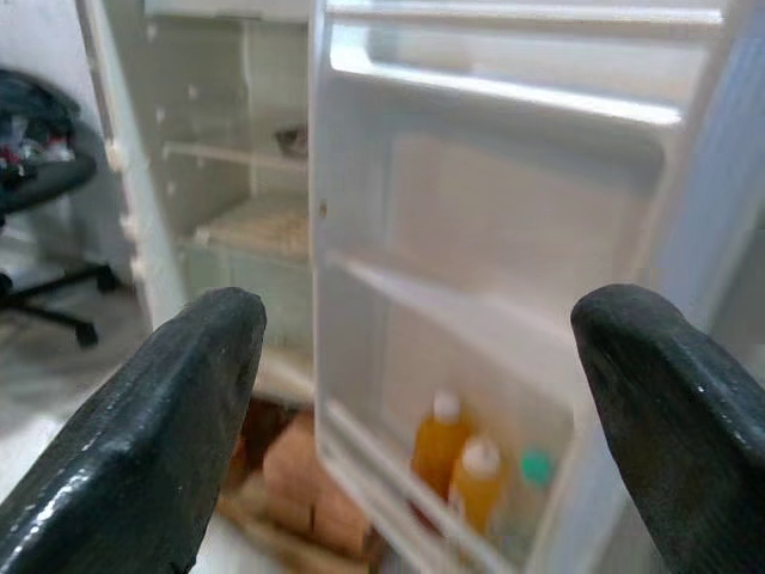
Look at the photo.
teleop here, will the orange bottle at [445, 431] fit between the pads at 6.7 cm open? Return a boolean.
true
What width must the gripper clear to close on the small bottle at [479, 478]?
I'd say 5.5 cm.
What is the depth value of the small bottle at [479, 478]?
I'd say 49.8 cm.
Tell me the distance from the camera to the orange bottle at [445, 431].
53.0 cm or so.
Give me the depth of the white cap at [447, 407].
53.3 cm from the camera.
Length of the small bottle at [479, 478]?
8.7 cm end to end.
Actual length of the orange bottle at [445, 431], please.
I'd put the orange bottle at [445, 431] at 10.7 cm.
